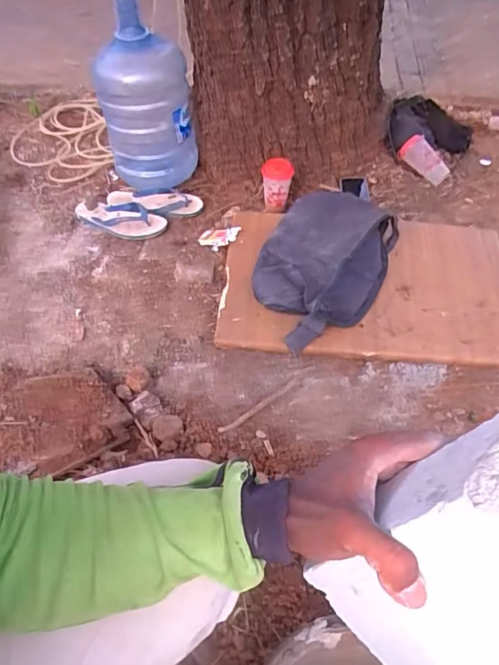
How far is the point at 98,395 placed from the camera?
1.078 metres

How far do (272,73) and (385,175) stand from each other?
1.666ft

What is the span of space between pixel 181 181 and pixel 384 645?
4.720ft

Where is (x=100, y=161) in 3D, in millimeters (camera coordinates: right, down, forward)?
(-508, -582, 1714)

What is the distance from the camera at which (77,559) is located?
34.3 centimetres

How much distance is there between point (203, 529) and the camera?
351 mm

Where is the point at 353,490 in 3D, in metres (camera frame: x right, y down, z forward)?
(0.070, 0.107, 0.340)

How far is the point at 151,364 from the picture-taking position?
115.6cm

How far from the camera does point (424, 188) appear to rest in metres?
1.573

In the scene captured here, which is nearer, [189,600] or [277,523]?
[277,523]

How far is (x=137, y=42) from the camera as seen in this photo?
1.371 meters

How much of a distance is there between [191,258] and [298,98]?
0.491 meters

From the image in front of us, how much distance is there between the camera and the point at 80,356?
1.182m

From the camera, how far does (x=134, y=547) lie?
0.347 meters

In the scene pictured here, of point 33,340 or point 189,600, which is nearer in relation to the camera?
point 189,600

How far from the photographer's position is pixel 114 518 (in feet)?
1.162

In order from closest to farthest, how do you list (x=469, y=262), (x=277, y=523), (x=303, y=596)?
(x=277, y=523) < (x=303, y=596) < (x=469, y=262)

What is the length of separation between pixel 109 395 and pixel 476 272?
3.109 feet

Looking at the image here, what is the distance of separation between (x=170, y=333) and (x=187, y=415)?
22.6cm

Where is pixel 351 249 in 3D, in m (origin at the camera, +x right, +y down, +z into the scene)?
(0.242, -0.195, 1.207)

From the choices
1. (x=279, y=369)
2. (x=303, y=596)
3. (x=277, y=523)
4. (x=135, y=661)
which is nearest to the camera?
(x=277, y=523)
